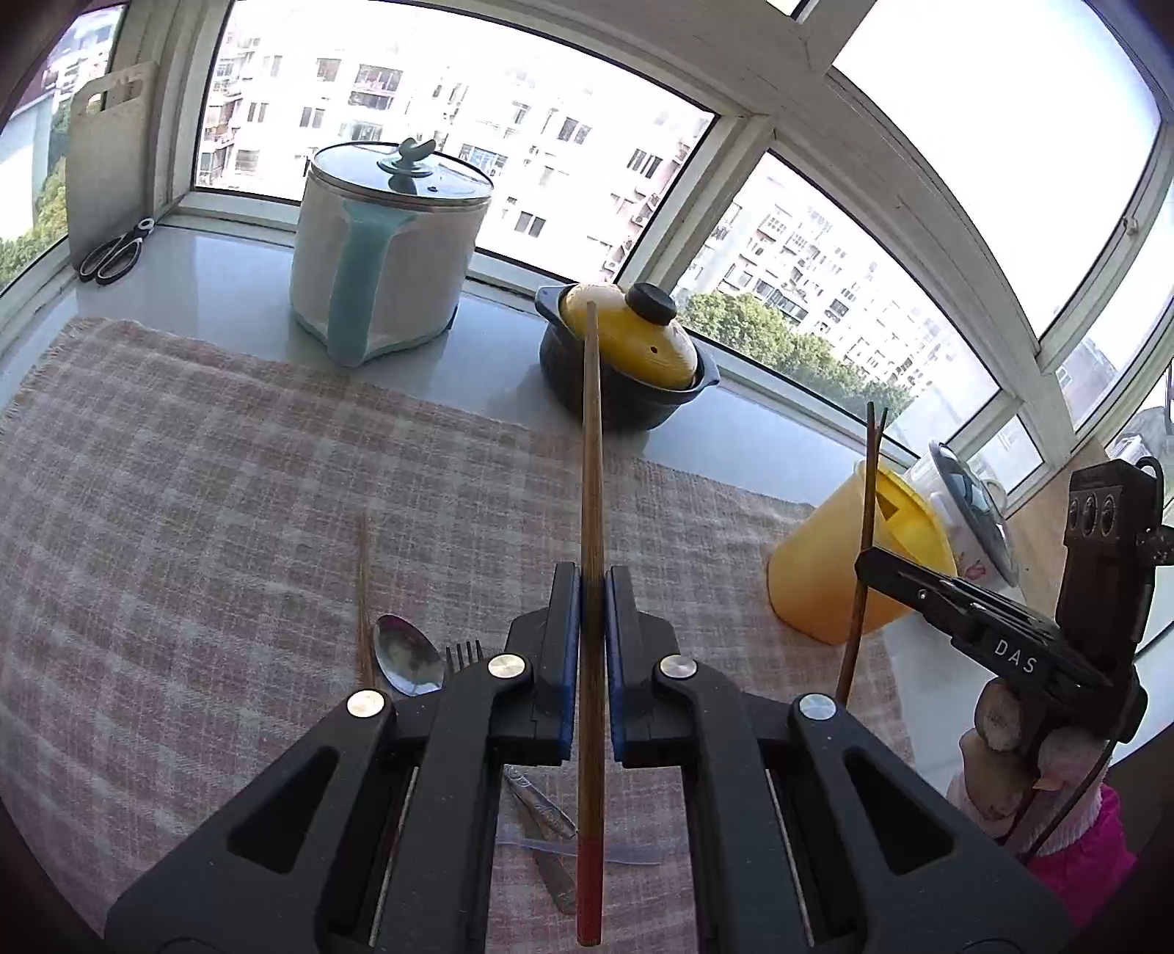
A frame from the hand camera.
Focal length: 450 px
If the camera turned away from the yellow container located at 813,564 by mistake, from which edge of the view would the yellow container located at 813,564 leave, left or right?
Answer: right
Would the chopstick located at 593,594 need a longer hook than the yellow lid located at 646,343 to pull it in to the camera?
Answer: no
If pixel size alone were used to judge real size, would that method underestimate or overestimate the chopstick located at 593,594 relative to the yellow lid located at 646,343?
Answer: overestimate
